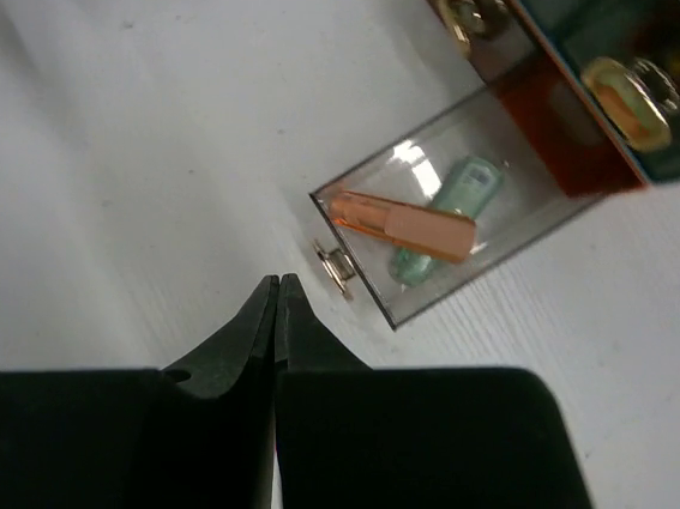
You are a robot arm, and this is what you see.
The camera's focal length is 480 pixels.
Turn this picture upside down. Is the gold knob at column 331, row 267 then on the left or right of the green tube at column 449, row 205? right
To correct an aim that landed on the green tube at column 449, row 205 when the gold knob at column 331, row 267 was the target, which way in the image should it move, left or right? left
